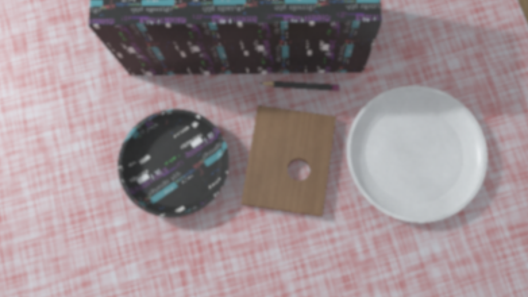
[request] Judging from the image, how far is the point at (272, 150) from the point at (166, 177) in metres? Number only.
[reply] 0.115
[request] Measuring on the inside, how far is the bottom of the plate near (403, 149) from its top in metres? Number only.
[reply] 0.011
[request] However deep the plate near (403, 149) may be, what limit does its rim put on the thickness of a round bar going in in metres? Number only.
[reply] 0.139
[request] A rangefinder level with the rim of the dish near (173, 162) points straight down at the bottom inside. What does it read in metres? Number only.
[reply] 0.017
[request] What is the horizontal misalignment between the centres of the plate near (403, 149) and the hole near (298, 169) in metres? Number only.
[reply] 0.124
